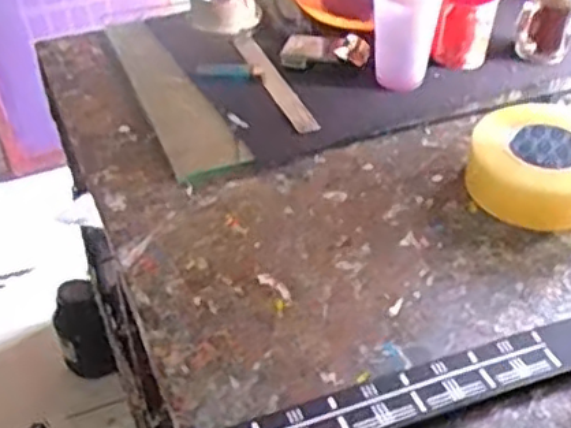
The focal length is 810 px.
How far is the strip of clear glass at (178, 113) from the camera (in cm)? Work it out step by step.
Edges: (141, 22), (216, 173)
Actual span ≈ 19.9 cm
Span in pixels = √((216 - 141)² + (173 - 22)²) = 169 px
Depth = focal length · actual span / span in pixels = 810 · 19.9 / 169 = 95.4 cm
